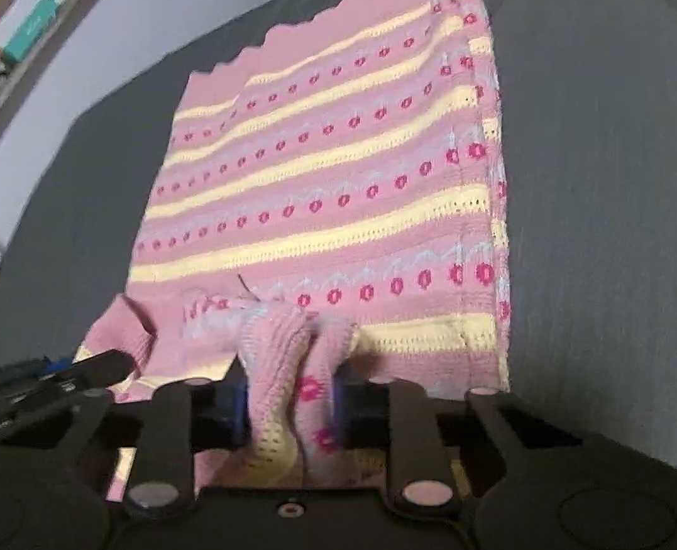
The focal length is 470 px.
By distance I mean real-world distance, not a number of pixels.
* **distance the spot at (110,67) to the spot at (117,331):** 767 mm.
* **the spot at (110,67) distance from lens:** 776 mm.
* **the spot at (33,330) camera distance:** 400 mm.
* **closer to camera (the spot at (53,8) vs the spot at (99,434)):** The spot at (99,434).
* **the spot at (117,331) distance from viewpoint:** 233 mm.
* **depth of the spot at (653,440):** 109 mm.
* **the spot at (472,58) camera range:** 199 mm.
